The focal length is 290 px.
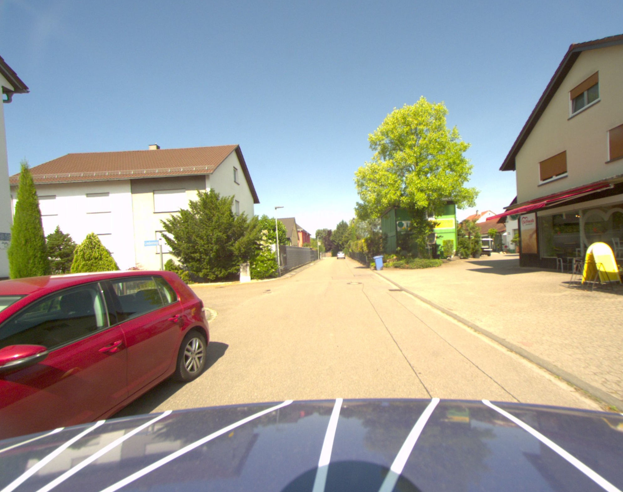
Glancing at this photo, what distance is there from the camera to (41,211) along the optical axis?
2128 centimetres

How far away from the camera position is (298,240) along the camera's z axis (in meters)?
51.4

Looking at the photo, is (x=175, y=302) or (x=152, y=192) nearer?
(x=175, y=302)

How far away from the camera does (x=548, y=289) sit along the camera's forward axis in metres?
9.41

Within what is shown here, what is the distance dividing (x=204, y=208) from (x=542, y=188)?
1875 cm

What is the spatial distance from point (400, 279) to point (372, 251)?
1204cm

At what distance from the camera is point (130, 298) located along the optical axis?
3289 millimetres

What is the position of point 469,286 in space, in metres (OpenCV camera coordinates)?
(6.98, 1.77, 11.81)

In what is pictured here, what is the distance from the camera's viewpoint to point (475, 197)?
19980 mm

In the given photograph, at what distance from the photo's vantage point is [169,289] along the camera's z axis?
4024 mm

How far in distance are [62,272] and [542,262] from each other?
93.5ft

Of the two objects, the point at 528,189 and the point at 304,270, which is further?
the point at 304,270

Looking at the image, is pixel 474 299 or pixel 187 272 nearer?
pixel 474 299

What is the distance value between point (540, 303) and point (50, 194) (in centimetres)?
2785

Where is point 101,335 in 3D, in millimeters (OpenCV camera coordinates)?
(-1823, 792, 2687)

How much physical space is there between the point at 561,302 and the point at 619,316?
5.83 ft

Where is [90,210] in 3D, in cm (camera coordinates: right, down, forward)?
(-1466, -232, 2090)

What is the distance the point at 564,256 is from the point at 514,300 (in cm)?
861

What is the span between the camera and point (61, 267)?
62.2 ft

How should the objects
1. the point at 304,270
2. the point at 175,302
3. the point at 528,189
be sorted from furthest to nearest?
the point at 304,270 → the point at 528,189 → the point at 175,302

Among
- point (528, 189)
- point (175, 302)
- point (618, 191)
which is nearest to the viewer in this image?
point (175, 302)

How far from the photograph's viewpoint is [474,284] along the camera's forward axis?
39.6 feet

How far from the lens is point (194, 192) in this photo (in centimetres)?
2015
